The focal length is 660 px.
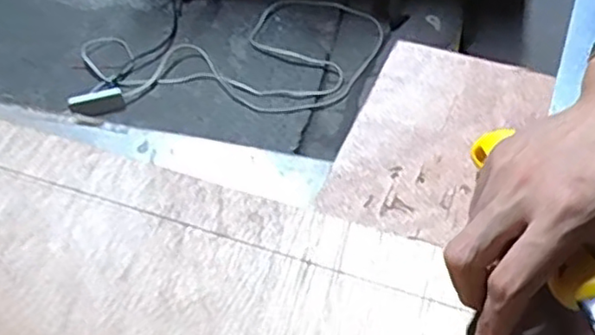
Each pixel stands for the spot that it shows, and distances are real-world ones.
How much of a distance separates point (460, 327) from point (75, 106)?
4.323 ft

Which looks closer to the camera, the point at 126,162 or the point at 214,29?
the point at 126,162

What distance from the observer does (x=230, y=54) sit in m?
1.611

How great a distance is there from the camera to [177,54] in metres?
1.617

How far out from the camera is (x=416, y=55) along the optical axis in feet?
1.526

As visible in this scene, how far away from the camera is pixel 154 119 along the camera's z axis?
1.473 meters

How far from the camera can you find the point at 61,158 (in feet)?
1.368

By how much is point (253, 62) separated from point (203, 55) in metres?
0.119

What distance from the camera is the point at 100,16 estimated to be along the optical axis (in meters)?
1.720

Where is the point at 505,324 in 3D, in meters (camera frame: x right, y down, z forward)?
(0.095, 0.072, 0.294)

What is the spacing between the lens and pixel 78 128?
0.443 meters

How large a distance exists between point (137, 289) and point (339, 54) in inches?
50.92

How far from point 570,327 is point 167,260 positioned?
21.3 cm

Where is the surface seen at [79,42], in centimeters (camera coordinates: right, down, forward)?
(-51.2, -29.6, 165.3)

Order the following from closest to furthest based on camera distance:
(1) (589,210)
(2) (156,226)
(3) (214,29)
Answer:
1. (1) (589,210)
2. (2) (156,226)
3. (3) (214,29)

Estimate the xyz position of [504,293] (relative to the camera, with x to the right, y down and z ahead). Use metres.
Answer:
(0.092, 0.056, 0.286)

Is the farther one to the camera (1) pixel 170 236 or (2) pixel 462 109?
(2) pixel 462 109

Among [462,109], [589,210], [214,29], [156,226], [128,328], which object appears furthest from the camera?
[214,29]

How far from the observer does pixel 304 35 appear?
64.96 inches

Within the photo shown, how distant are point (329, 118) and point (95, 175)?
3.556 ft

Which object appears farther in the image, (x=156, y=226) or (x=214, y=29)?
(x=214, y=29)

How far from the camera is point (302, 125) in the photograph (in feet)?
4.796

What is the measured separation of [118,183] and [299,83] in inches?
46.21
